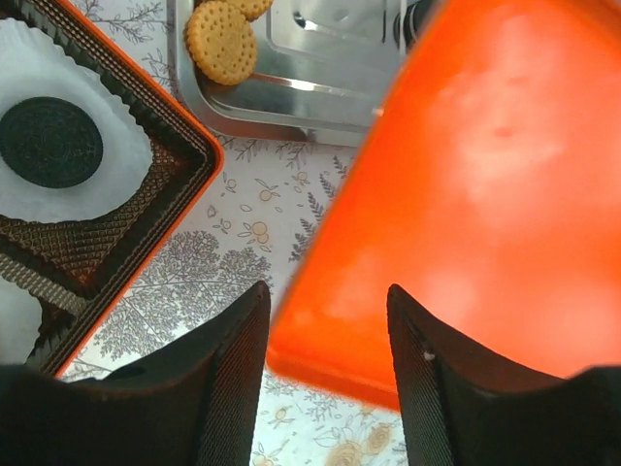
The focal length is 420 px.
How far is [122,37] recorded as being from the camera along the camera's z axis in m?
0.25

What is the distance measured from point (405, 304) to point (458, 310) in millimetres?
101

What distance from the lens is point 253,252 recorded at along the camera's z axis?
0.992 feet

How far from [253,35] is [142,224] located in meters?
0.14

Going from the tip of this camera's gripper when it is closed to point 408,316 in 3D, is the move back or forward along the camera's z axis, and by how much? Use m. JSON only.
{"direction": "back", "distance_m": 0.041}

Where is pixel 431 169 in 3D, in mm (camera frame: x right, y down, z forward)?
(54, -28, 184)

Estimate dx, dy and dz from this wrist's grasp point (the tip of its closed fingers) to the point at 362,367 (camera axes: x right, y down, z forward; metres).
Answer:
(0.019, 0.047, 0.059)

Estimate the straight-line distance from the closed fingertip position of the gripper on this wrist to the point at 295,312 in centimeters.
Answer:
5.2

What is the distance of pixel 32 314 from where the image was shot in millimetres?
224

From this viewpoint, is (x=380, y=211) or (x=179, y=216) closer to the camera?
(x=380, y=211)

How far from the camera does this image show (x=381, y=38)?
34.8cm

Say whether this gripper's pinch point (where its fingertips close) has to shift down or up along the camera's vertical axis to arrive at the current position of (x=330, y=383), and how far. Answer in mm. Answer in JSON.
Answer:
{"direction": "down", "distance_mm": 54}

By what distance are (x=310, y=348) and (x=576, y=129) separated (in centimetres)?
16.0

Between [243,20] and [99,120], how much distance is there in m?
0.11

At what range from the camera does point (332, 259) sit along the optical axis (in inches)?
7.57

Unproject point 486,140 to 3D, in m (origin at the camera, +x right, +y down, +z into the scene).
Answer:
(0.079, -0.041, 0.181)

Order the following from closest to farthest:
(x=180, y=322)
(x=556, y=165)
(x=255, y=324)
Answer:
(x=255, y=324)
(x=556, y=165)
(x=180, y=322)

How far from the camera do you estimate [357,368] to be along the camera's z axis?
0.681ft

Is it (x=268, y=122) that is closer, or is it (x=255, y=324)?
(x=255, y=324)

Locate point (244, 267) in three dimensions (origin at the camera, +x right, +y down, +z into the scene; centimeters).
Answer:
(-4.7, 2.5, 30.0)

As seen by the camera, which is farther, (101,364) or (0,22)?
(101,364)

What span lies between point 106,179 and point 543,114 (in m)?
0.23

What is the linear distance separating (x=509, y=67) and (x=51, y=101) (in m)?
0.23

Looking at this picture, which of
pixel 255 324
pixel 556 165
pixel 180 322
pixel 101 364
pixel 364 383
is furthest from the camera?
pixel 180 322

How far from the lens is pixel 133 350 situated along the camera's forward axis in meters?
0.27

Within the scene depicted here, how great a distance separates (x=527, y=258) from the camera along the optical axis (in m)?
0.20

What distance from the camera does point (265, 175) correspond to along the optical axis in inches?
11.93
